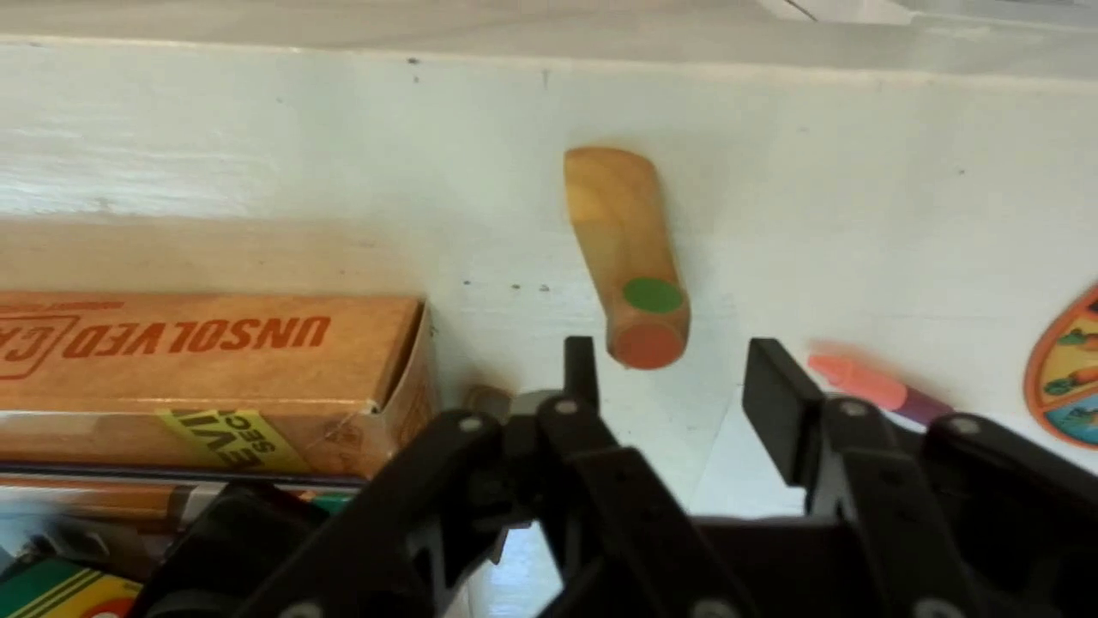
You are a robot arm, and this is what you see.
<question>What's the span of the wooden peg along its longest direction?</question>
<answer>6.3 centimetres</answer>
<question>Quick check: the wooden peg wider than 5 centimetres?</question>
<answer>No</answer>
